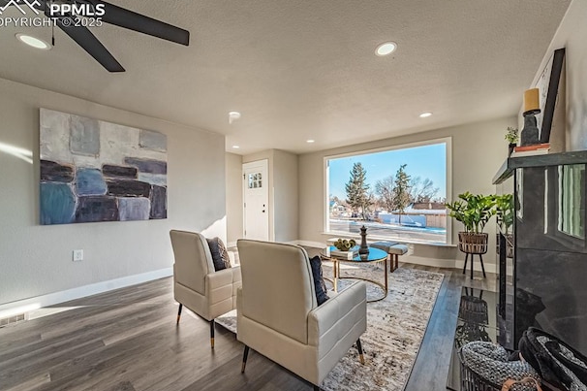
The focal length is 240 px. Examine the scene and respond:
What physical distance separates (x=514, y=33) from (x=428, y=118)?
6.41 ft

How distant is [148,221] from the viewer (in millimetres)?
3646

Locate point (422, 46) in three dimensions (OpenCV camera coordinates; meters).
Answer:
(1.06, -1.21, 2.00)

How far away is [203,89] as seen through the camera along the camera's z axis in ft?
9.12

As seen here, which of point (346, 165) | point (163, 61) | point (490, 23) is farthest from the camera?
point (346, 165)

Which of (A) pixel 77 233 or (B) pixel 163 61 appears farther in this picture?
(A) pixel 77 233

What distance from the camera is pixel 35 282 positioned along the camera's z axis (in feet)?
8.85

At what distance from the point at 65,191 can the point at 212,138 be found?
7.42 feet

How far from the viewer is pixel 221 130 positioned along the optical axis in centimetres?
436

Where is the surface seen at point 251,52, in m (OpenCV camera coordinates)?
(-0.36, -1.20, 2.08)

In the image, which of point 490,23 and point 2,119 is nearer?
point 490,23

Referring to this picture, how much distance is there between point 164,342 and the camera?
2.02 meters

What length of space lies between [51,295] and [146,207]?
141 centimetres

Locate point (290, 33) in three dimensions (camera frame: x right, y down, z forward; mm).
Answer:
(-25, -1212, 1844)

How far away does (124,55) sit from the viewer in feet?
7.00

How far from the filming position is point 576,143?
1.58 meters

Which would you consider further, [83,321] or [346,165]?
[346,165]

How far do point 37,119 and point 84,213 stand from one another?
116cm

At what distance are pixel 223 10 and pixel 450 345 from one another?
119 inches

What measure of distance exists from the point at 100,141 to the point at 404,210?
202 inches

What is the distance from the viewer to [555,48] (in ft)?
6.16

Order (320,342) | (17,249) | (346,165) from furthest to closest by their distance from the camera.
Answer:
1. (346,165)
2. (17,249)
3. (320,342)

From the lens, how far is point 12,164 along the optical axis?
261 centimetres
